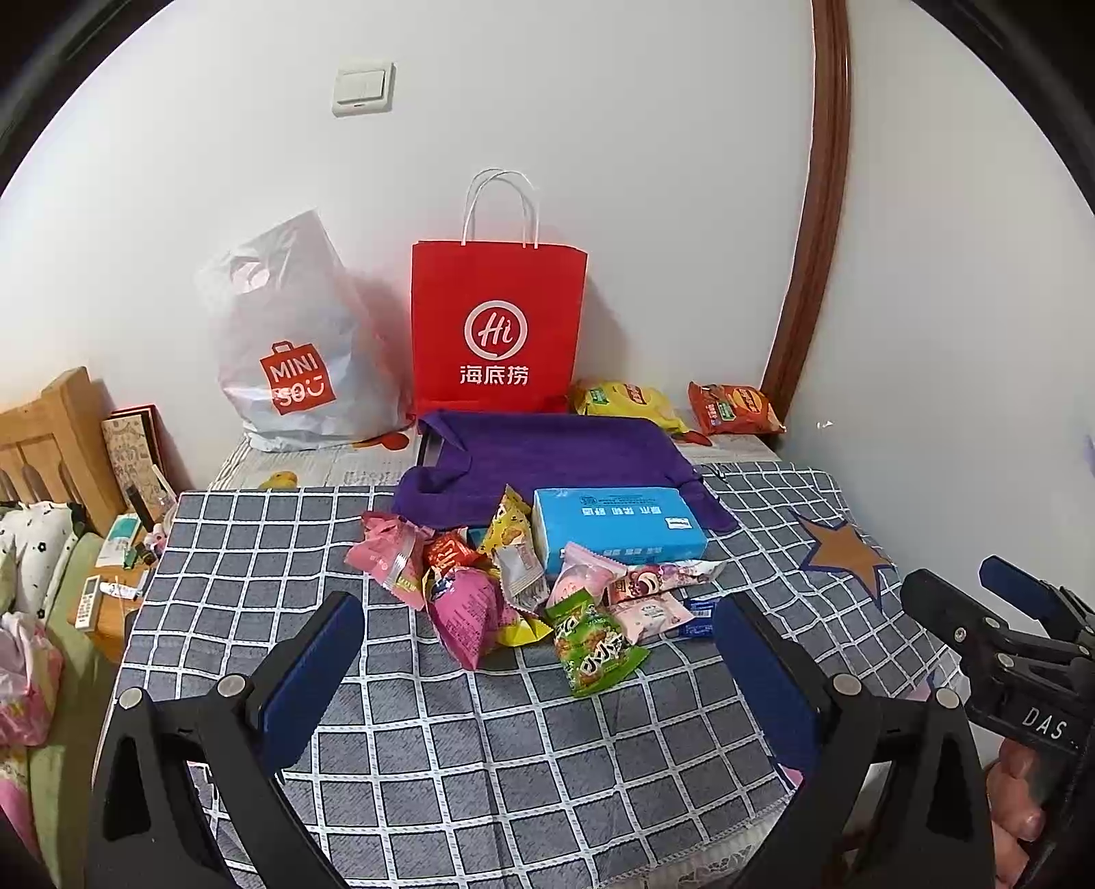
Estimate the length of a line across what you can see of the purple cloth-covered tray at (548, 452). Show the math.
Actual size: about 34.7 cm
Edges: (408, 470), (701, 475)
Size in pixels = sqrt((701 - 408)^2 + (475 - 470)^2) = 293 px
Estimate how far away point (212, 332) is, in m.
0.399
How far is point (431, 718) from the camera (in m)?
0.250
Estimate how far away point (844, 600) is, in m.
0.370
